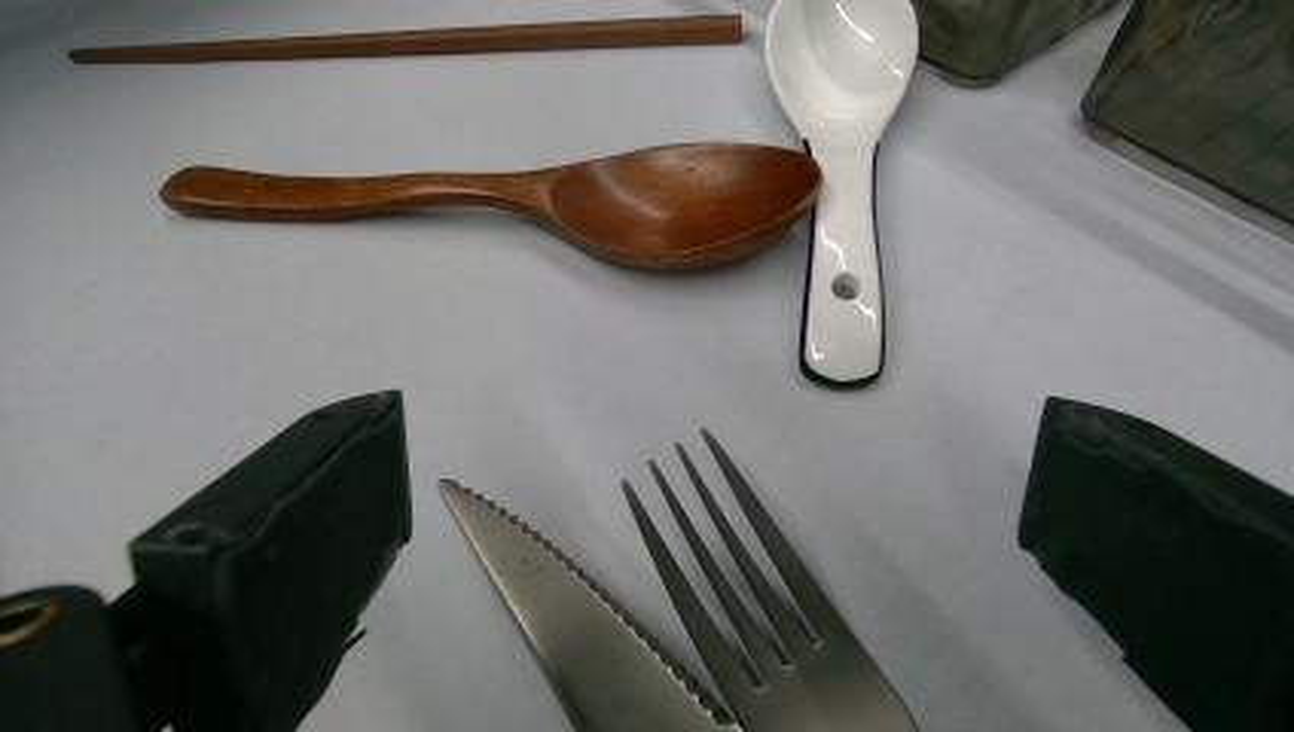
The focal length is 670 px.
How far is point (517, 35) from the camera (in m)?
0.225
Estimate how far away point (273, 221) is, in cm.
18.7
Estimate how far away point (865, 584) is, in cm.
11.5
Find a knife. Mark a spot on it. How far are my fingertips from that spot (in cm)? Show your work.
Where the fingertips would meet: at (698, 404), depth ≈ 11.2 cm
Knife: at (572, 620), depth ≈ 11.4 cm
Ahead = object depth - fingertip depth = 11.4 - 11.2 = 0.2 cm
Right of the fingertips ≈ -2.1 cm
Down from the fingertips ≈ 3.7 cm
Total distance = √(ahead² + right² + down²) = √(0.2² + (-2.1)² + 3.7²) = 4.3 cm
